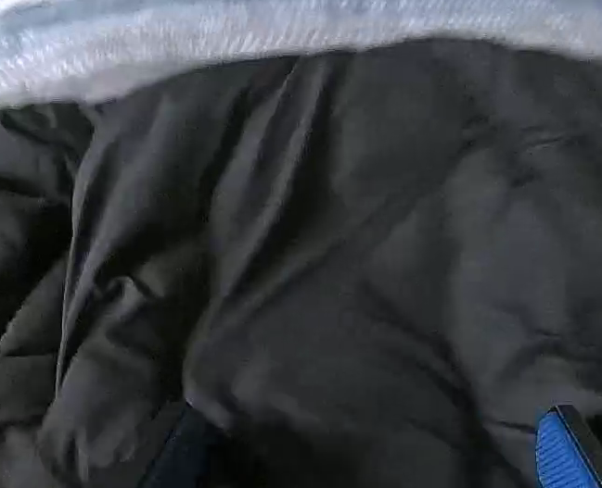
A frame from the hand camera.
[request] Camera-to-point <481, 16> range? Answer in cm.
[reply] 41.0
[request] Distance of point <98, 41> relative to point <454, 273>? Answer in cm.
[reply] 31.8
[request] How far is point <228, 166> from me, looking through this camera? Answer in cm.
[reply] 17.5
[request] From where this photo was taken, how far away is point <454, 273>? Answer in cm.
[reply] 15.8
